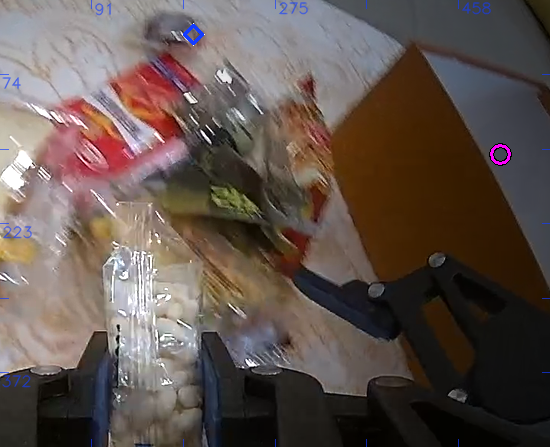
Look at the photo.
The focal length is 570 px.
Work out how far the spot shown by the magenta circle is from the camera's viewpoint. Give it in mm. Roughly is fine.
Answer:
~529 millimeters.
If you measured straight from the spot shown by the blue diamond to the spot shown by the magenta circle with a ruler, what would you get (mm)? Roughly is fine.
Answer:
~318 millimeters.
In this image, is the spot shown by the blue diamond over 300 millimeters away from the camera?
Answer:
Yes.
